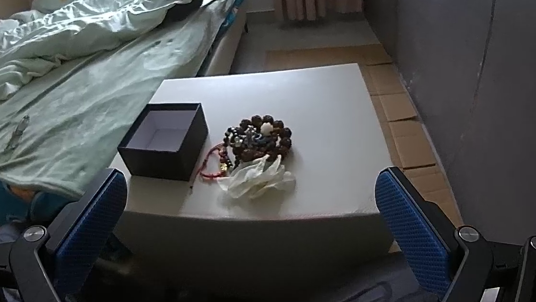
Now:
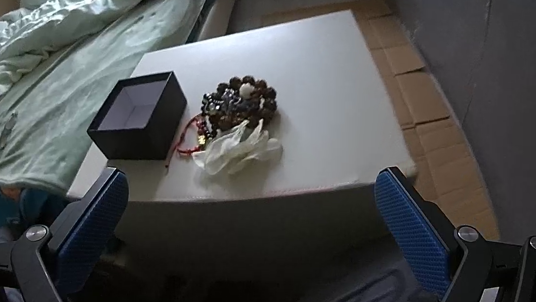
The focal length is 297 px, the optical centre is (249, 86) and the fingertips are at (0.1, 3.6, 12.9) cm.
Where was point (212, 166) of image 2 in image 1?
[235, 191]
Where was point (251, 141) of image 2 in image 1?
[271, 172]
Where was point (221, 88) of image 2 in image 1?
[244, 124]
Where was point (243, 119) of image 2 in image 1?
[263, 153]
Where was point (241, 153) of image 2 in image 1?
[262, 182]
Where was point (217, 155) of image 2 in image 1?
[240, 182]
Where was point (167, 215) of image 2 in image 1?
[189, 229]
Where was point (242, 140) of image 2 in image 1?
[263, 171]
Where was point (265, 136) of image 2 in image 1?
[282, 169]
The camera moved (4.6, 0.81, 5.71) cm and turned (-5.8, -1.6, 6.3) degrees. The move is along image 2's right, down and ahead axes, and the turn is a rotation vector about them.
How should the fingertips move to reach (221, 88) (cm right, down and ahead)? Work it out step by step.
Match in image 1: (244, 124)
Lens distortion: small
Without the rotation = (244, 124) rotated by (5.8, 1.6, -6.3) degrees = (255, 94)
Parallax in x = 255 − 221 = 34 px
Pixels from centre = 255 − 249 = 6 px
Depth = (focal length × move right − pixels from centre × move ahead) ÷ parallax = (297 × 4.6 − 6 × 5.71) ÷ 34 = (1366.2 − 34.26) ÷ 34 = 1331.94 ÷ 34 = 39.2 cm
Right of the camera = (x − centre x) × depth ÷ focal length = (221 − 249) × 39.2 ÷ 297 = -3.7 cm
Down from the camera = (y − centre y) × depth ÷ focal length = (88 − 86) × 39.2 ÷ 297 = 0.3 cm
Offset = (right, down, depth) − fingertips = (-3.7, 0.3, 39.2) − (0.1, 3.6, 12.9) = (-3.8, -3.3, 26.3) cm
Between the fingers? no
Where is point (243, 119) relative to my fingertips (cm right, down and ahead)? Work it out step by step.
Match in image 1: (263, 153)
Lens distortion: small
Without the rotation = (263, 153) rotated by (5.8, 1.6, -6.3) degrees = (277, 120)
Parallax in x = 277 − 243 = 34 px
Pixels from centre = 277 − 249 = 28 px
Depth = (focal length × move right − pixels from centre × move ahead) ÷ parallax = (297 × 4.6 − 28 × 5.71) ÷ 34 = (1366.2 − 159.88) ÷ 34 = 1206.32 ÷ 34 = 35.5 cm
Right of the camera = (x − centre x) × depth ÷ focal length = (243 − 249) × 35.5 ÷ 297 = -0.7 cm
Down from the camera = (y − centre y) × depth ÷ focal length = (119 − 86) × 35.5 ÷ 297 = 3.9 cm
Offset = (right, down, depth) − fingertips = (-0.7, 3.9, 35.5) − (0.1, 3.6, 12.9) = (-0.8, 0.3, 22.6) cm
Between the fingers? no
